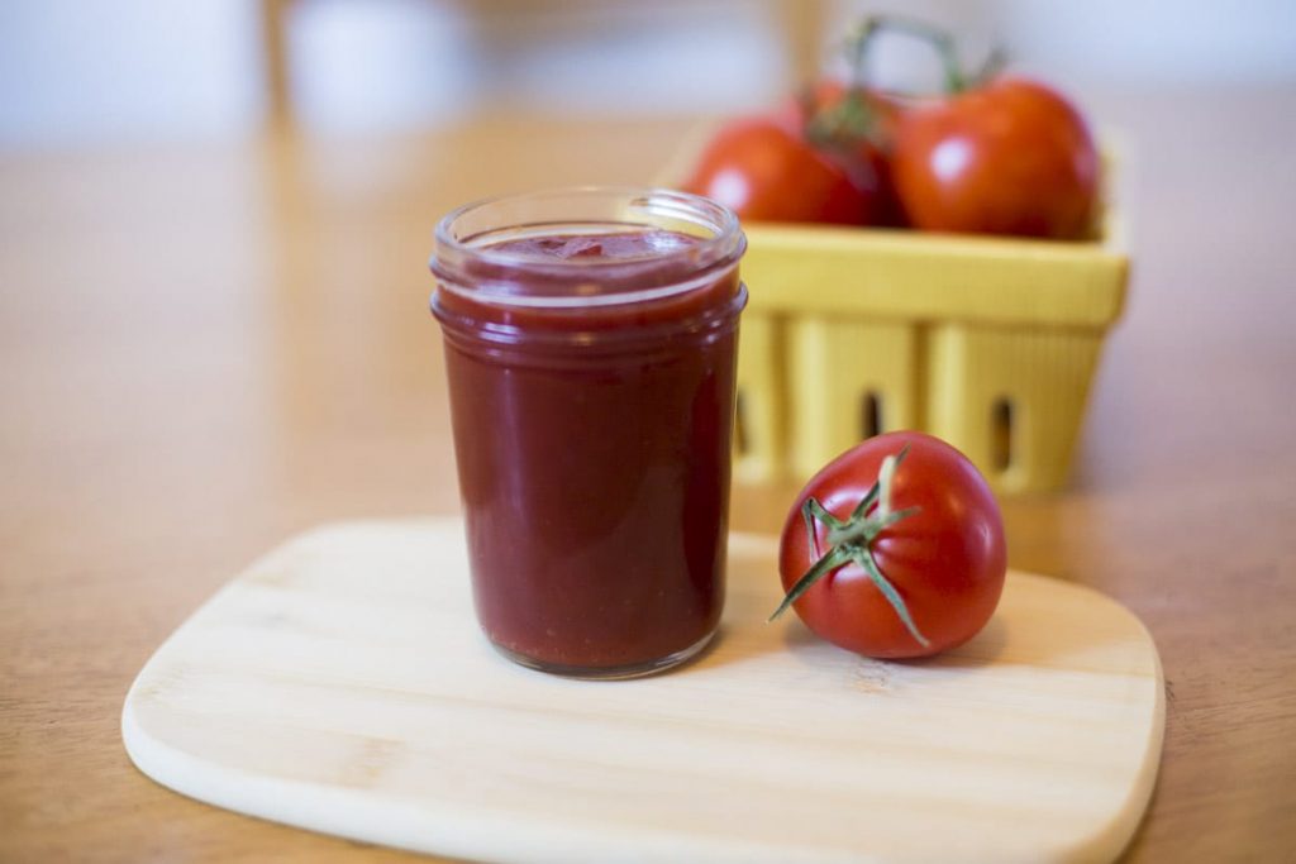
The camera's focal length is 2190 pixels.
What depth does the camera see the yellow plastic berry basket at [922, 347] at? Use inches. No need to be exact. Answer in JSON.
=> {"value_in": 24}
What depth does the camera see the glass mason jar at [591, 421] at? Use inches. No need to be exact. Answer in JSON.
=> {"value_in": 18}
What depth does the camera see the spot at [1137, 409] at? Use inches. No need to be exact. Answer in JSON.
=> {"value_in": 26}
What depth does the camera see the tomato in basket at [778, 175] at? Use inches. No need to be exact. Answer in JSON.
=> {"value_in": 24}
